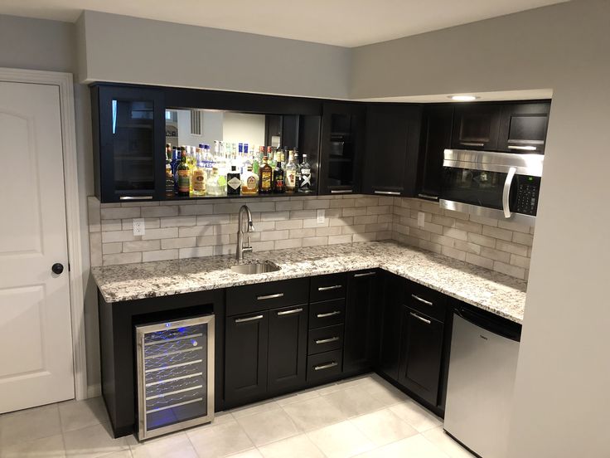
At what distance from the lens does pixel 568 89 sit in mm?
2123

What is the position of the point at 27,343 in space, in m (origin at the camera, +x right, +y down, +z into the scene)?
(-1.82, 0.75, 3.27)

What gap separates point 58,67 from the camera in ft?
10.0

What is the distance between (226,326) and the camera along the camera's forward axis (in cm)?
322

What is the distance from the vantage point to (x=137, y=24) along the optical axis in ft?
9.18

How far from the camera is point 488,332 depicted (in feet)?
9.35

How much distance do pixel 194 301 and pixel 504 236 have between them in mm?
2152

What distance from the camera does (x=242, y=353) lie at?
332 centimetres

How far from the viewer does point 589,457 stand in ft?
6.95

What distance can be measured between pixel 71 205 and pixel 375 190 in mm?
2161

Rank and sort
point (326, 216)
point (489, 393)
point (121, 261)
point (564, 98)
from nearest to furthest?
point (564, 98) → point (489, 393) → point (121, 261) → point (326, 216)

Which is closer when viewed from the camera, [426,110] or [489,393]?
[489,393]

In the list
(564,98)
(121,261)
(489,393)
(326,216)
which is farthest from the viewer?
(326,216)

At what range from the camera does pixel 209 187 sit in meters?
3.44

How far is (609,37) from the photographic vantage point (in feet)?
6.49

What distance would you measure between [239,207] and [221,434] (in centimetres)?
157

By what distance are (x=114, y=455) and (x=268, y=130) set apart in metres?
2.37

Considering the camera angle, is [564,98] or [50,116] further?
[50,116]

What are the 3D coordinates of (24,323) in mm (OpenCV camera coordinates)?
(-1817, 609, 3230)

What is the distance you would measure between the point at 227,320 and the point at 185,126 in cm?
132

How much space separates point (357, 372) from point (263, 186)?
5.31 feet

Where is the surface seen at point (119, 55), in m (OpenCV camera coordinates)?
(-1.03, -0.97, 2.79)

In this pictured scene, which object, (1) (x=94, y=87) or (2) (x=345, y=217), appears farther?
(2) (x=345, y=217)
